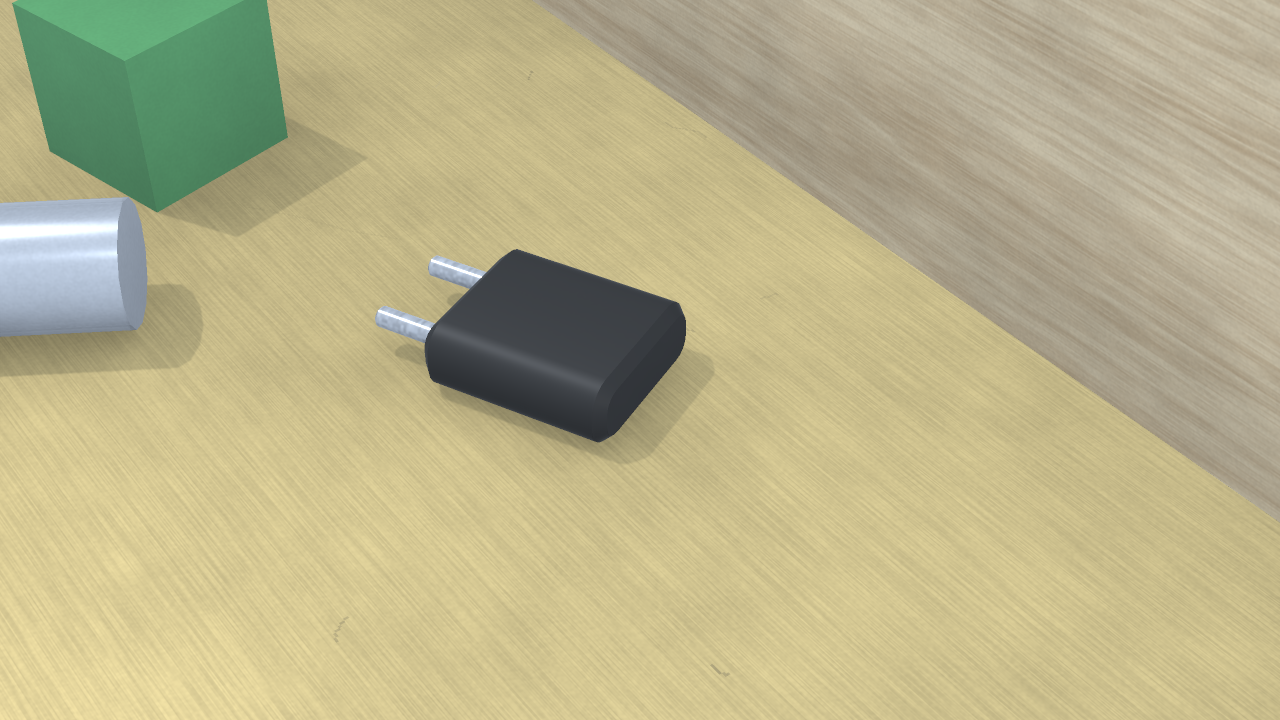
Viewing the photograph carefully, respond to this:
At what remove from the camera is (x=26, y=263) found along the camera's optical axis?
0.36 m

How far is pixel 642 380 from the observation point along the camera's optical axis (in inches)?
14.11

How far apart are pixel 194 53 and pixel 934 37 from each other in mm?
160

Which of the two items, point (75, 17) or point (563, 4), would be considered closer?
point (75, 17)

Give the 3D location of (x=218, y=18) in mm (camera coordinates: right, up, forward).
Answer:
(-92, 74, 405)

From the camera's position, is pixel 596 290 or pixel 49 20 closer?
pixel 596 290

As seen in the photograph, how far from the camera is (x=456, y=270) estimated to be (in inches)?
15.06

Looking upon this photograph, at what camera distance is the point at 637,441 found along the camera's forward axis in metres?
0.36

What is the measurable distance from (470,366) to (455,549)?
0.130ft

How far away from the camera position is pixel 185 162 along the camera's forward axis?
41.5 cm

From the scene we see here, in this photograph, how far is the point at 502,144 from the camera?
1.425 ft

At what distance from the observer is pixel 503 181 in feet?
1.39

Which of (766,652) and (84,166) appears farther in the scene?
(84,166)

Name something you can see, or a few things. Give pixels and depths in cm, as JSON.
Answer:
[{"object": "cube", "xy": [154, 89], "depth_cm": 39.9}]

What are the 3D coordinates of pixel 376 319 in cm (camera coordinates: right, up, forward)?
(-5.3, 0.8, 37.2)

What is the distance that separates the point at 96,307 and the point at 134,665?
0.09 meters

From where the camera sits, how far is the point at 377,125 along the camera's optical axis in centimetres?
44.1

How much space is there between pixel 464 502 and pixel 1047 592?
0.11 meters
